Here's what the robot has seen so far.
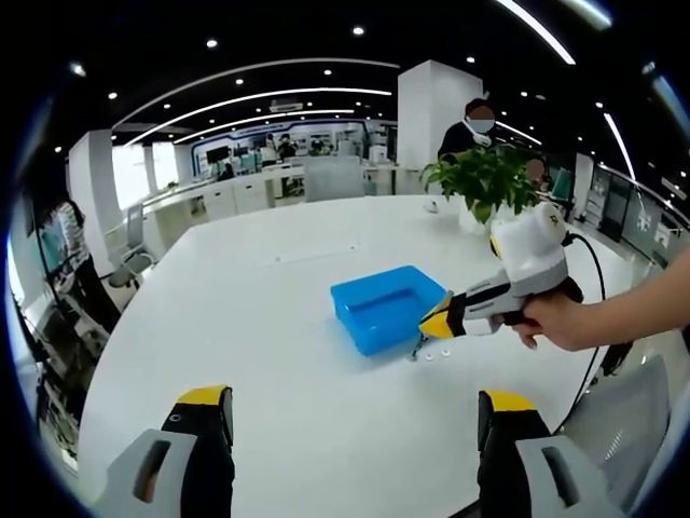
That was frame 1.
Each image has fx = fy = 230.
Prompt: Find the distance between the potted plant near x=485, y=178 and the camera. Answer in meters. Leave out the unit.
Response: 0.528

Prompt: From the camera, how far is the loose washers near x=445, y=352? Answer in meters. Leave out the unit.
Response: 0.312

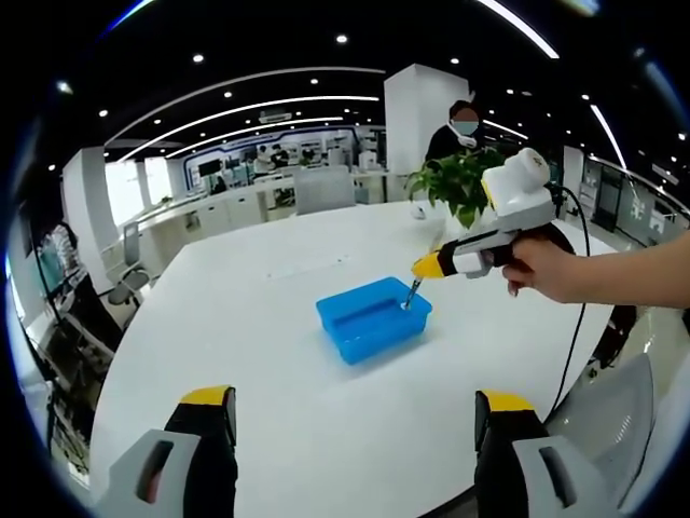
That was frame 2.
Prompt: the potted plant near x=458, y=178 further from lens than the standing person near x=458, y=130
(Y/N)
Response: N.

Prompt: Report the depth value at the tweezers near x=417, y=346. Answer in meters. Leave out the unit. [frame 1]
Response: 0.323

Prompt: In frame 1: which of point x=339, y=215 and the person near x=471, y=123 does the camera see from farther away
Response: person near x=471, y=123

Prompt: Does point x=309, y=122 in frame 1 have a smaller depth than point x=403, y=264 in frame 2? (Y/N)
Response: N.

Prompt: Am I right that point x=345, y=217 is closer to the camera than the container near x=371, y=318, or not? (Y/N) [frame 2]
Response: N.

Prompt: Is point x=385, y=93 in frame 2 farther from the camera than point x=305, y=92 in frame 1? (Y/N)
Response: N.

